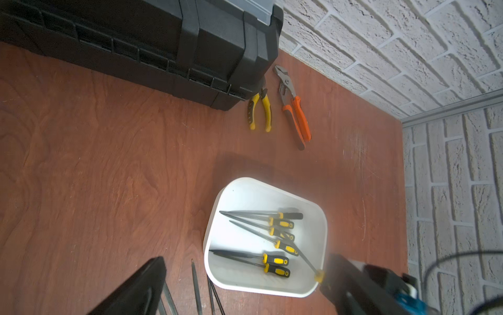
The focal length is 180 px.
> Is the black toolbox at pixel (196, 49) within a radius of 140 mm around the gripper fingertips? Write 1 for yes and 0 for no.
0
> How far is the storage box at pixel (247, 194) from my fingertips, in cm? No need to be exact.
The straight-line distance between the gripper tips and the storage box at pixel (247, 194) is 27 cm.
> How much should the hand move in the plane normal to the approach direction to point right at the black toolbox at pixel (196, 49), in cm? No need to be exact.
The in-plane displacement from the gripper axis to the black toolbox at pixel (196, 49) amounts to 6 cm left and 11 cm up.
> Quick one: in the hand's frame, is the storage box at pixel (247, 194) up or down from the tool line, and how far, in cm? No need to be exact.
The TCP, moving up or down in the gripper's frame to center on the storage box at pixel (247, 194), needs to go 13 cm down.
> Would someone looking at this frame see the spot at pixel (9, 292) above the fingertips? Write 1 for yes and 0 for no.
0.
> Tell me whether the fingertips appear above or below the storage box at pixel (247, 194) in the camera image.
The fingertips appear below the storage box at pixel (247, 194) in the camera image.
